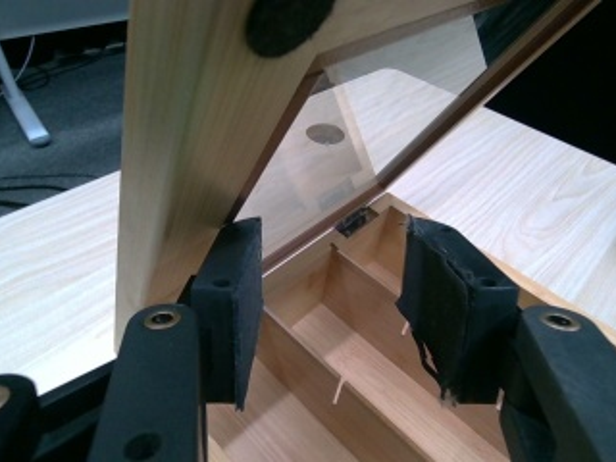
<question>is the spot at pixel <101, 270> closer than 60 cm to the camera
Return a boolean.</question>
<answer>True</answer>
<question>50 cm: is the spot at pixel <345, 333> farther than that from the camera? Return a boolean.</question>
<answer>False</answer>
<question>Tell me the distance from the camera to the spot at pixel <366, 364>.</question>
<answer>31.1 cm</answer>
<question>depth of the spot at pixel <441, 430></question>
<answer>28.2 cm</answer>
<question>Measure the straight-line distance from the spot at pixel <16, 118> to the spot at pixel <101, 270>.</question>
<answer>175.8 cm</answer>
